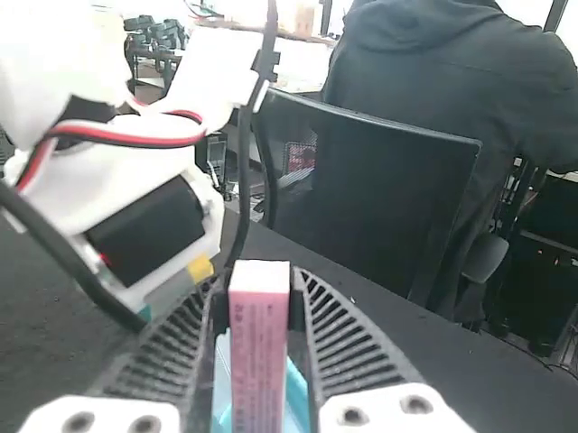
How far do you reckon the spot at pixel (108, 384) is from the eraser at (259, 362) in centimetres? Round it.
Answer: 6 cm
Kindly provide the distance between the spot at pixel (428, 158) and the spot at pixel (519, 99). (in centimetres) Round it.
Answer: 16 cm
I'd like the distance from the camera to the spot at pixel (519, 99). (in centimetres) Round it.
Answer: 58 cm
Out of the spot at pixel (108, 384) and the eraser at (259, 362), which one is the farther away?
Answer: the eraser at (259, 362)
